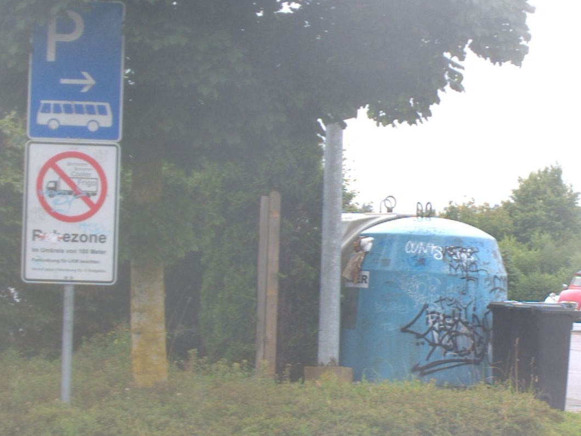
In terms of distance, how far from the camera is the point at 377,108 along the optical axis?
44.8ft

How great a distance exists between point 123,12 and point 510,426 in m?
3.71

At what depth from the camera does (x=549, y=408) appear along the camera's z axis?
43.2 ft

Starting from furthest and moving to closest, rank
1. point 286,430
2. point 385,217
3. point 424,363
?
point 385,217, point 424,363, point 286,430

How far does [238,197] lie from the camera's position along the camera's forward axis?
1676 cm

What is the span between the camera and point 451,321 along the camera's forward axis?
16.4 metres

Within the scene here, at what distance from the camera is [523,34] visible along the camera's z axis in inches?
482

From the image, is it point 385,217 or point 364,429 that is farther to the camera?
point 385,217

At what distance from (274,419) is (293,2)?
8.85 ft

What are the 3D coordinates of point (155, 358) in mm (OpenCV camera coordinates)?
(-928, 959, 12968)

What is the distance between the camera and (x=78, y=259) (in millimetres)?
11895

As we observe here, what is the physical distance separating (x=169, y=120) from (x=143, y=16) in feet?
2.35

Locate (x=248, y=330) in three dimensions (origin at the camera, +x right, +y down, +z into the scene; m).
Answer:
(-0.37, 0.99, 16.60)

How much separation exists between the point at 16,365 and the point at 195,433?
4615 millimetres

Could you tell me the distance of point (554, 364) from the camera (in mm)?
15576

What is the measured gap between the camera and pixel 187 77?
39.0 ft

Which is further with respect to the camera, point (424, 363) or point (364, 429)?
point (424, 363)

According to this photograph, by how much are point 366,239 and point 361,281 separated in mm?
1120

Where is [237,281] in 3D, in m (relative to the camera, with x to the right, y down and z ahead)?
(-0.48, 0.56, 16.82)

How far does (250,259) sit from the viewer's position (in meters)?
16.7

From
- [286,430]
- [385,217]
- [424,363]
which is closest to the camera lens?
[286,430]

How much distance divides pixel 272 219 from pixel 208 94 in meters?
4.49

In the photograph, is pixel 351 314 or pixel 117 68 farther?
pixel 351 314
